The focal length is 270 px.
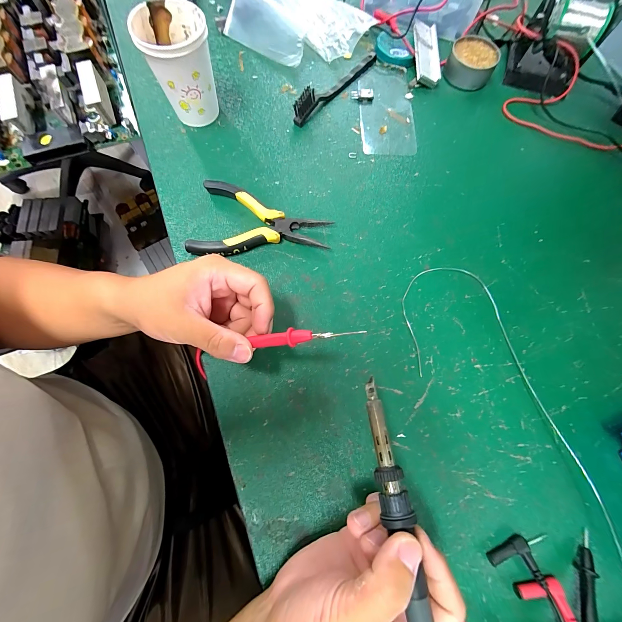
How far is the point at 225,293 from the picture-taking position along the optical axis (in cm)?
22.9

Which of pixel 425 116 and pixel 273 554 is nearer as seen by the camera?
pixel 273 554

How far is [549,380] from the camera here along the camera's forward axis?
27.4 cm

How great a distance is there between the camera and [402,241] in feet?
1.03

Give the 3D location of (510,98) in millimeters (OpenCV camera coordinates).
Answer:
(279, -298, 384)

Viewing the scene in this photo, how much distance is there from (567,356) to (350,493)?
0.846 feet

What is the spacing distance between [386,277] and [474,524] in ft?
0.78

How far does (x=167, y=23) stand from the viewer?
0.964ft

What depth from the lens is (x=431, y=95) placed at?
0.38m

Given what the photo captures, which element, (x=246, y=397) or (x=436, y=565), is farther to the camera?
(x=246, y=397)

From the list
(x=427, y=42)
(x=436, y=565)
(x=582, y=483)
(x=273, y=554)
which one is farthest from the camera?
(x=427, y=42)

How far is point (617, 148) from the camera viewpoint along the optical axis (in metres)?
0.36

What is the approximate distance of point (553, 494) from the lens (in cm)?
24.6

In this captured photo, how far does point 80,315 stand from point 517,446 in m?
0.42

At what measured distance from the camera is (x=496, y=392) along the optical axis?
0.27 m

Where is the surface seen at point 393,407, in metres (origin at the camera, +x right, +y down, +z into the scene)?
(0.079, 0.092, 0.262)

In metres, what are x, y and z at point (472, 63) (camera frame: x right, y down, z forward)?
(0.216, -0.331, 0.367)

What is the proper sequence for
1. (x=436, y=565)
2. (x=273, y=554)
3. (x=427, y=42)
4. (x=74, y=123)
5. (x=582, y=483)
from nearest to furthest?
(x=436, y=565)
(x=273, y=554)
(x=582, y=483)
(x=74, y=123)
(x=427, y=42)

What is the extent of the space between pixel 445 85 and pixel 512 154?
138 mm

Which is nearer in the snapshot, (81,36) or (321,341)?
(321,341)

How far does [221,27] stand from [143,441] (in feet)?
1.93

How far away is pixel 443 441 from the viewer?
0.835ft

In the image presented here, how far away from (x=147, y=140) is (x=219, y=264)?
247 millimetres
